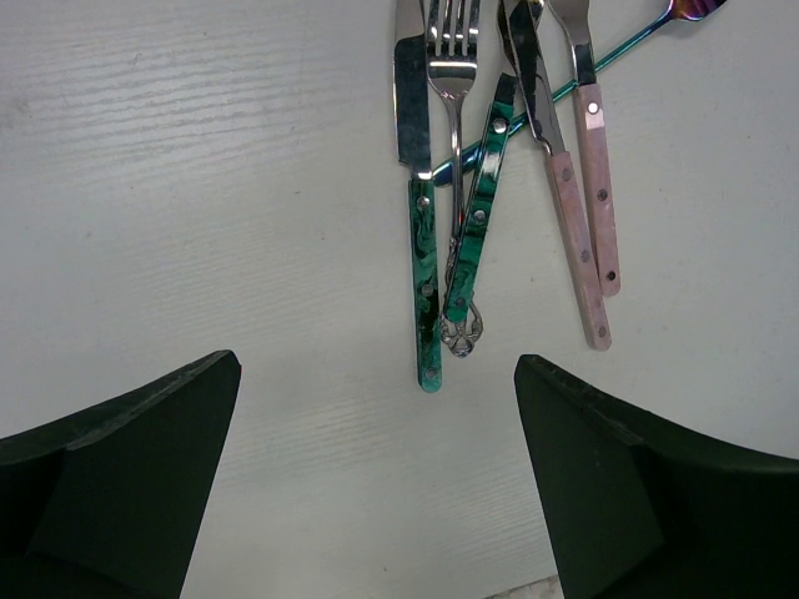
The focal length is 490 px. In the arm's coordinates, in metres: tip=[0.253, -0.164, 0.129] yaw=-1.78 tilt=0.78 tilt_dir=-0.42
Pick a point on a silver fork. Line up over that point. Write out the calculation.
Silver fork: pixel (451, 49)
Spot straight below the gripper: (342, 312)
Offset right in the image ≈ 0.055 m
Offset up in the image ≈ 0.133 m
Image right, in the arm's axes = (cos(yaw), sin(yaw)) = (cos(-1.78), sin(-1.78)) = (-0.208, -0.978)
Image up, in the arm's axes = (-sin(yaw), cos(yaw)) = (0.978, -0.208)
Move = offset right · image right + offset up · image up = 0.055 · (-0.208, -0.978) + 0.133 · (0.978, -0.208) = (0.119, -0.081) m
Goal = tip + move = (0.253, -0.164) + (0.119, -0.081) = (0.372, -0.245) m
Length of the move = √(0.119² + (-0.081)²) = 0.144 m
Lined up to begin with (within 0.02 m)? 0.144 ≥ 0.02, so no
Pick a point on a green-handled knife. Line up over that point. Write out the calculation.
Green-handled knife: pixel (412, 117)
Spot straight below the gripper: (342, 312)
Offset right in the image ≈ 0.035 m
Offset up in the image ≈ 0.099 m
Image right, in the arm's axes = (cos(yaw), sin(yaw)) = (cos(-1.78), sin(-1.78)) = (-0.208, -0.978)
Image up, in the arm's axes = (-sin(yaw), cos(yaw)) = (0.978, -0.208)
Move = offset right · image right + offset up · image up = 0.035 · (-0.208, -0.978) + 0.099 · (0.978, -0.208) = (0.090, -0.055) m
Goal = tip + move = (0.253, -0.164) + (0.090, -0.055) = (0.343, -0.219) m
Length of the move = √(0.090² + (-0.055)²) = 0.105 m
Lined up to begin with (within 0.02 m)? 0.105 ≥ 0.02, so no
